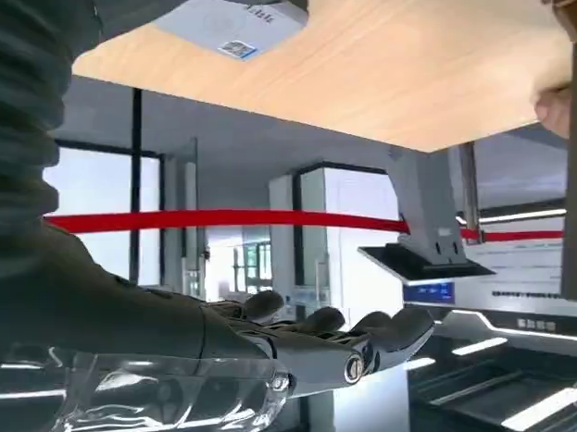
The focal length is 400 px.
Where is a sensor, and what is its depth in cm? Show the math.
Position in the image: (233, 19)
Opposite edges: (155, 24), (296, 33)
Size in the image = sqrt((296 - 155)^2 + (33 - 24)^2) = 141 px
Physical size: about 10.5 cm
Distance = focal length * physical size / size in the image = 400 * 10.5 / 141 = 29.8 cm
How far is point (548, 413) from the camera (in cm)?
420.1
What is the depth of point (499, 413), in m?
5.514
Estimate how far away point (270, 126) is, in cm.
281.1
